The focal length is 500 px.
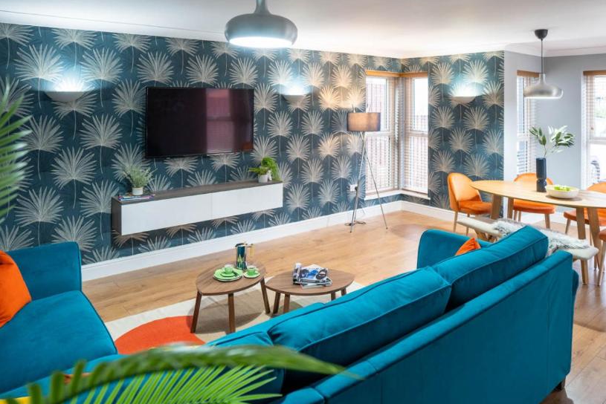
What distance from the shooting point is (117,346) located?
350 centimetres

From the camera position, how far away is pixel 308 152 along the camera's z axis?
6530 mm

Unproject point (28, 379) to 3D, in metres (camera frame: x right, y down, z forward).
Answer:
(-1.22, 0.79, 2.22)

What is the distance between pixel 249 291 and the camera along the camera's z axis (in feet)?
14.8

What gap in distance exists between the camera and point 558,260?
2.64 m

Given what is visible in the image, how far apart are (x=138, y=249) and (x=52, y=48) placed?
2.07 m

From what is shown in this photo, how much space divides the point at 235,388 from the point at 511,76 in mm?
6540

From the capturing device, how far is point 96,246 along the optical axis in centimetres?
495

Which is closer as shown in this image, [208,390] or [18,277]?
[208,390]

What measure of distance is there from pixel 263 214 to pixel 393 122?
2.73m

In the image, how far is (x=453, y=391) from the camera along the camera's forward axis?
193cm

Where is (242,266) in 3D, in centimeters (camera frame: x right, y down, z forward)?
(-46, 49, 380)

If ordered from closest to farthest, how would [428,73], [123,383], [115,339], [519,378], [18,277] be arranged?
[123,383], [519,378], [18,277], [115,339], [428,73]

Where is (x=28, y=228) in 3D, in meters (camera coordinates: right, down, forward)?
(-2.47, 0.24, 4.54)

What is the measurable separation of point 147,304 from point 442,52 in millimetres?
5126

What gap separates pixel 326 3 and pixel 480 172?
3941 mm

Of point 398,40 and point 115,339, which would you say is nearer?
point 115,339

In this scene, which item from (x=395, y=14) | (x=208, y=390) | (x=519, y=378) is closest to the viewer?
(x=208, y=390)

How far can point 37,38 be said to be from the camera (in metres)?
4.42

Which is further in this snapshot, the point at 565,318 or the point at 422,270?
the point at 565,318

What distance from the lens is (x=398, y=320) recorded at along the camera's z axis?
1822mm

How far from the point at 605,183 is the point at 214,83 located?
14.4 ft

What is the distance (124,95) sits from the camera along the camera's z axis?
4.94 m
